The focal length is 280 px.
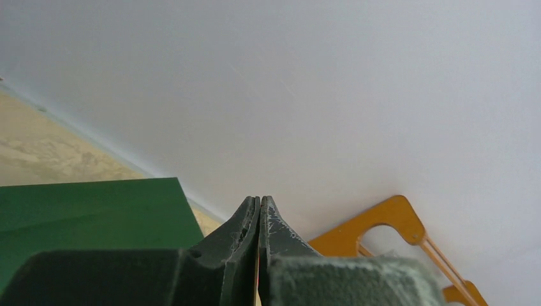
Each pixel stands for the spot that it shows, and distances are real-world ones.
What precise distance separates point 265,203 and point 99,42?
35.3cm

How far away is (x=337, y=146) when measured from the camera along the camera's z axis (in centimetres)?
47.4

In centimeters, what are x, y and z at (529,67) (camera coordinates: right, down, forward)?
(37.4, -13.0, 39.9)

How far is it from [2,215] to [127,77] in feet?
0.75

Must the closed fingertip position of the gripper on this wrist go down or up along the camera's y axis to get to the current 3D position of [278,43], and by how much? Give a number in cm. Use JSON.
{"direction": "up", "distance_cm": 17.3}

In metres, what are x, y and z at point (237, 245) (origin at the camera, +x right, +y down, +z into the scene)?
(-0.011, 0.026, 0.081)

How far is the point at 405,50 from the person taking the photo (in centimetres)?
37.4

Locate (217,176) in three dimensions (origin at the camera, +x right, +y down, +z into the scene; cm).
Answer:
(-10.5, 3.8, 50.5)

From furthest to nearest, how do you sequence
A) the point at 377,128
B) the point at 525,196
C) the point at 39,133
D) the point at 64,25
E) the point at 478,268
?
the point at 478,268 → the point at 525,196 → the point at 377,128 → the point at 39,133 → the point at 64,25

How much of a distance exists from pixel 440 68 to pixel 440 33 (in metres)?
0.05

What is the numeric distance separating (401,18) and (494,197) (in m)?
0.47

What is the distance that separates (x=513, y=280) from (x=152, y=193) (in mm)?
962

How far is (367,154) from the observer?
0.49 m

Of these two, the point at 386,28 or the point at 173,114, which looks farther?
the point at 173,114

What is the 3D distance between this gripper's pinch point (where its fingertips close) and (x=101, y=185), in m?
0.22

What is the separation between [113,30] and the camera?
34.1 cm

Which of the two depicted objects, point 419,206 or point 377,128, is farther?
point 419,206

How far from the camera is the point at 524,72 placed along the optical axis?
1.328ft

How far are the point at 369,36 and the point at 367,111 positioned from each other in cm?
11.6

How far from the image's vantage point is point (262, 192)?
0.54m

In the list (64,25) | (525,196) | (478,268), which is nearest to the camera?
(64,25)

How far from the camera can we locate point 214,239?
3.39 inches

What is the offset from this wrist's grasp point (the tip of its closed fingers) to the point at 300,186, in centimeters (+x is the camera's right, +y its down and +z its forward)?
(5.7, 3.5, 38.3)

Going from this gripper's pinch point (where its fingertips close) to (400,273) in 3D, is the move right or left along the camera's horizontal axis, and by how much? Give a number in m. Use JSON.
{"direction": "right", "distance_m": 0.022}

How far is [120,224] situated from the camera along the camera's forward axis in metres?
0.28

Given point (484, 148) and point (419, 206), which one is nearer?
point (484, 148)

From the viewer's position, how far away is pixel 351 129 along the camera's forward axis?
0.45 metres
